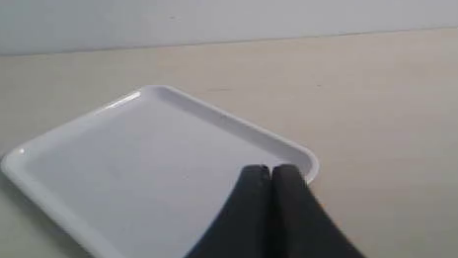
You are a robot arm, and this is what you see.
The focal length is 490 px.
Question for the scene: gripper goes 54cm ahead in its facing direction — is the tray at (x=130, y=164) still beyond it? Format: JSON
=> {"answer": false}
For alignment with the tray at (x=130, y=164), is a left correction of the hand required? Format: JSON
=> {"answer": true}
